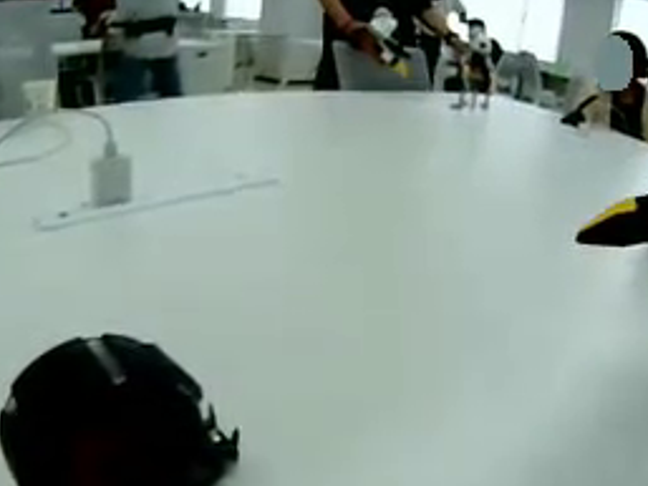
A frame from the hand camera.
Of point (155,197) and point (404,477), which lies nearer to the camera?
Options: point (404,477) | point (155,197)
point (404,477)
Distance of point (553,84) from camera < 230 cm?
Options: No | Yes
No
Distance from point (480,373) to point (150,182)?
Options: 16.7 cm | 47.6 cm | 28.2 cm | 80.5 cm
47.6 cm
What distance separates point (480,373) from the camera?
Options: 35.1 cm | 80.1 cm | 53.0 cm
35.1 cm
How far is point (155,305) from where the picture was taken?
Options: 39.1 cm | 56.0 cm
39.1 cm
